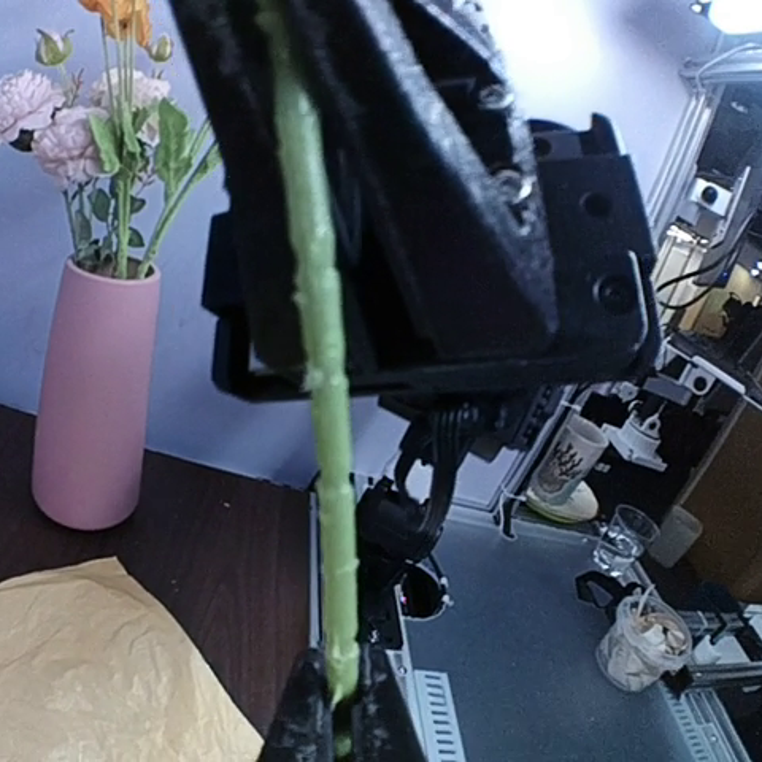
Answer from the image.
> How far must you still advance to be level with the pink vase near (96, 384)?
about 33.7 cm
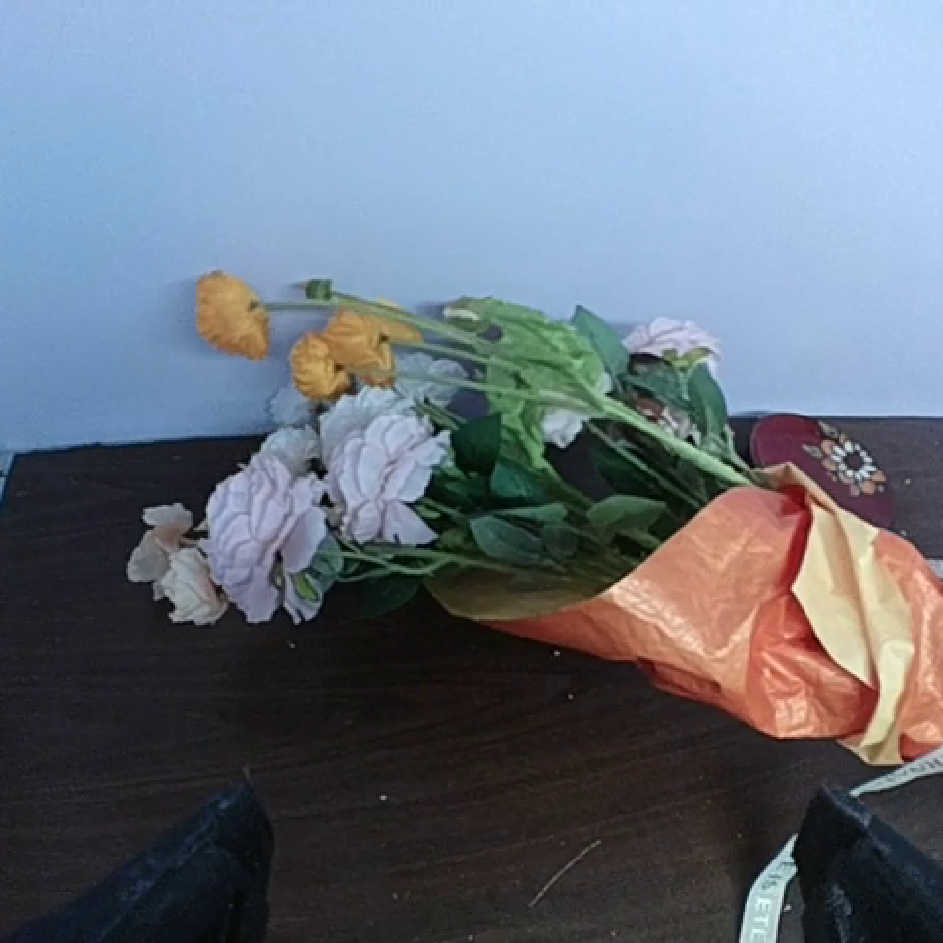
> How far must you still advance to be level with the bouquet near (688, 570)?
about 14.5 cm
